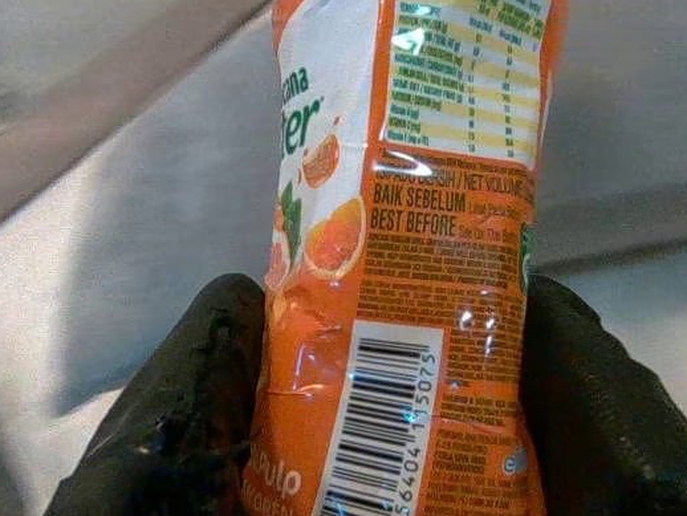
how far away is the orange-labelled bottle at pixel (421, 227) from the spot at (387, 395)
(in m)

0.022 m

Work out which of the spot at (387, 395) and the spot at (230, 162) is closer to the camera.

the spot at (387, 395)

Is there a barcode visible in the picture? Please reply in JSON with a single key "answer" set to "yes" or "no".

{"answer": "yes"}

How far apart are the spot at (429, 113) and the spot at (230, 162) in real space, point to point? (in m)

0.165 m

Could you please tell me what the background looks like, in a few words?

A plain, pale greyish surface with shadows

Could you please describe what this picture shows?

Two black gripper fingers are on either side of a bottle with a shiny orange label that has pictures of citrus fruit, a nutrition table and a barcode, in front of a pale grey background.

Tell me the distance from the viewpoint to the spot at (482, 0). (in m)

0.075 m

